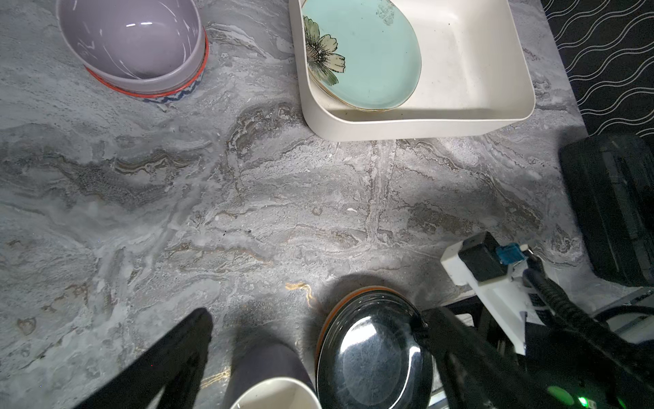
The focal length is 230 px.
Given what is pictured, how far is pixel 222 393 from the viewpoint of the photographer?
24.6 cm

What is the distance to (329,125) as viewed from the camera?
27.5 centimetres

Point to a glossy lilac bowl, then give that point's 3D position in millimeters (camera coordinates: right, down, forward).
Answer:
(130,38), at (-209, -156, 250)

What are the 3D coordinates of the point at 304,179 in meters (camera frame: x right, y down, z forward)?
(-0.025, -0.016, 0.314)

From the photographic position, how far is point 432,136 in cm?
36.7

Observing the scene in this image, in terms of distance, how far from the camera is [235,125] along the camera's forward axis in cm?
30.3

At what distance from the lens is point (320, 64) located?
0.327 metres

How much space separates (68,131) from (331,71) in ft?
1.053

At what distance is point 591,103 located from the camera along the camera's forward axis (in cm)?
52.2

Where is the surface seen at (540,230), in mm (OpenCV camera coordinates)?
(392, 65, 412)

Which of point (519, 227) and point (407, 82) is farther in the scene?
point (519, 227)

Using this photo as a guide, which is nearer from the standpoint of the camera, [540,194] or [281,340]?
[281,340]

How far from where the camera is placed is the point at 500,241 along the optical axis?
0.384m

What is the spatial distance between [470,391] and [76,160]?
0.374 m

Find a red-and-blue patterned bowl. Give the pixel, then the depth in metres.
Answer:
(166,94), 0.233 metres

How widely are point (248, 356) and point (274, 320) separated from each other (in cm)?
4.1

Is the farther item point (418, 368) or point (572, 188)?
point (572, 188)

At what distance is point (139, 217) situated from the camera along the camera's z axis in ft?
0.838

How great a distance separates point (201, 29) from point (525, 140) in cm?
56.4
